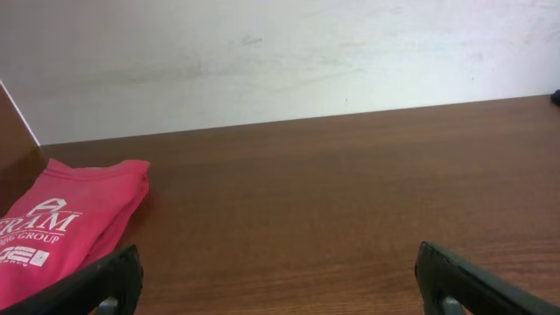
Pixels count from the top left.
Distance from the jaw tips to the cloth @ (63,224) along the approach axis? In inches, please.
6.8 in.
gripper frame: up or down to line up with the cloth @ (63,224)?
Down.
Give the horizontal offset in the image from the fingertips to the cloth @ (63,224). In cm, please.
23.8 cm left.
